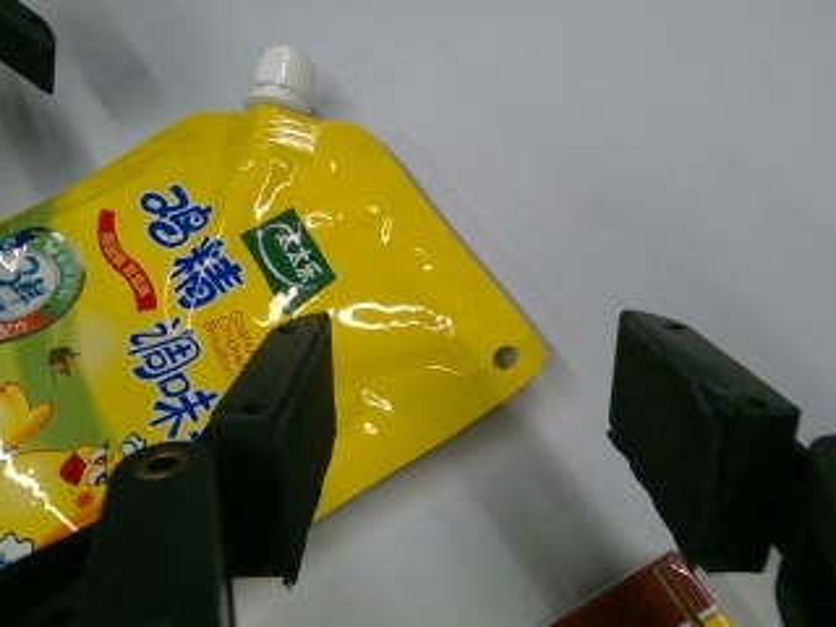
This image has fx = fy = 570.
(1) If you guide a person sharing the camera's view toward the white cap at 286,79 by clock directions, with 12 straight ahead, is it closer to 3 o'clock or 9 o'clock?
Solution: 9 o'clock
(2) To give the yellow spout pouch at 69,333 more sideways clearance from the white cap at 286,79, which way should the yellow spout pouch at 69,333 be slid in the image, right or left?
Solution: Left
